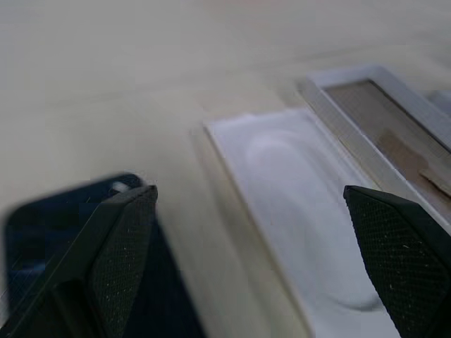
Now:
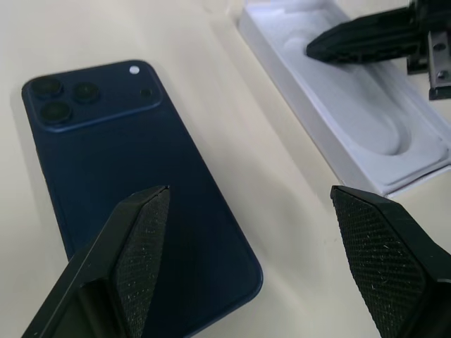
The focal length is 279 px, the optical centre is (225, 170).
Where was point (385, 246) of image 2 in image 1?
on the gripper
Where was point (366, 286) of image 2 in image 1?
on the gripper
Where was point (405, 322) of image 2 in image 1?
on the gripper
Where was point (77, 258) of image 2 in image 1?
on the gripper
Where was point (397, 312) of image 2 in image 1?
on the gripper
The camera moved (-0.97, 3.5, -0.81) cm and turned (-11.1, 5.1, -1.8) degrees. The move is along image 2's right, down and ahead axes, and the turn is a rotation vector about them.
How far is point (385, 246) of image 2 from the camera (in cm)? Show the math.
Match in image 1: it moves with the camera, so can't triangulate
Depth by eye ≈ 7.0 cm
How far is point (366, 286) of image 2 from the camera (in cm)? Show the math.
Match in image 1: it moves with the camera, so can't triangulate
Depth by eye ≈ 8.0 cm
